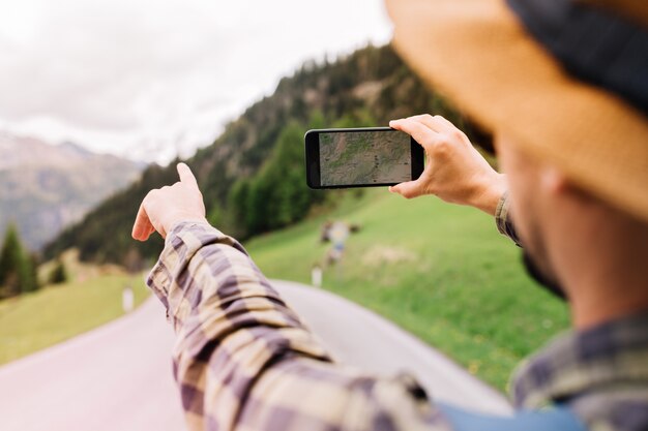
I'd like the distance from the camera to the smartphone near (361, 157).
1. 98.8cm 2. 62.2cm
1.
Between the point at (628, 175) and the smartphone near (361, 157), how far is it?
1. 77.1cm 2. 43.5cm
2.
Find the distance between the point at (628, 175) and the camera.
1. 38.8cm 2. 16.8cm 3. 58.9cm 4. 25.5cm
3.
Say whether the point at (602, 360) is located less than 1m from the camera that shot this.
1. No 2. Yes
2.
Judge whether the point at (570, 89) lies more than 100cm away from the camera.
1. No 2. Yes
1.
